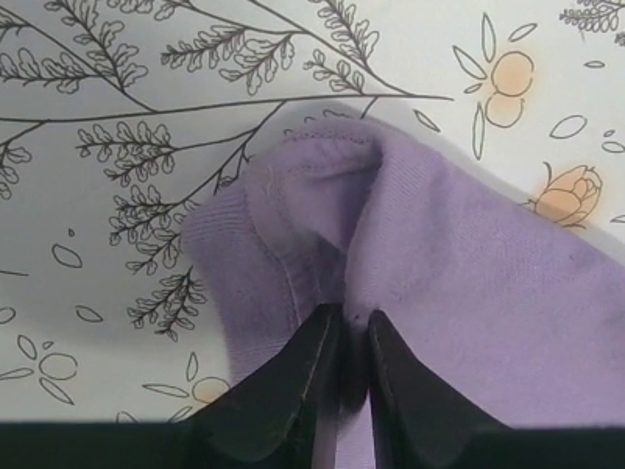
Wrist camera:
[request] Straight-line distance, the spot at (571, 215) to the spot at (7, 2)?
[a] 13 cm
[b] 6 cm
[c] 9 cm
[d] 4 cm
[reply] a
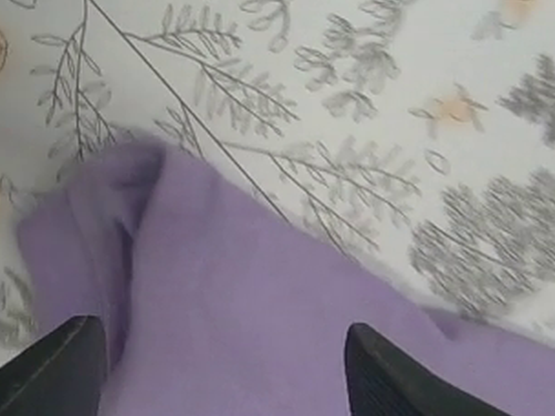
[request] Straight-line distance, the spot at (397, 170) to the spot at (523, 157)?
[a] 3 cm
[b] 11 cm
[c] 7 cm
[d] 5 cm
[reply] d
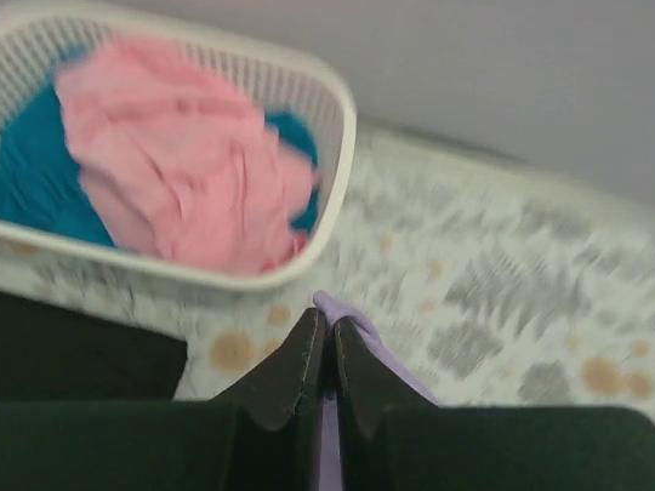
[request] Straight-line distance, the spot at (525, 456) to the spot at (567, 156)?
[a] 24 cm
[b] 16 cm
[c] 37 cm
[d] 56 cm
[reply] d
